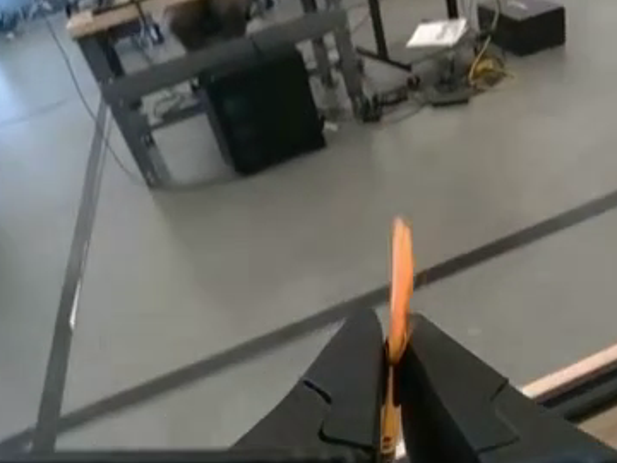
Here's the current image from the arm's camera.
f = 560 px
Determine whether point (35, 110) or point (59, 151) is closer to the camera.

point (59, 151)

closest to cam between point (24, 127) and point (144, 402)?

point (144, 402)

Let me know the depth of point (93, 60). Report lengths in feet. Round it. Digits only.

8

